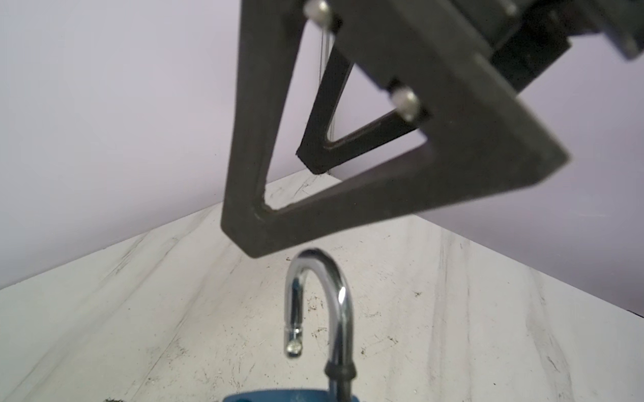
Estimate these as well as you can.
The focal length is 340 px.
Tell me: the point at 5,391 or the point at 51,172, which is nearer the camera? The point at 5,391
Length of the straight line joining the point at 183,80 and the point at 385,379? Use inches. Approx. 20.5 in
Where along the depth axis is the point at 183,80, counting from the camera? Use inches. Approx. 22.7 in
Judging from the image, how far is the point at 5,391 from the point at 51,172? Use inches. Approx. 10.8 in
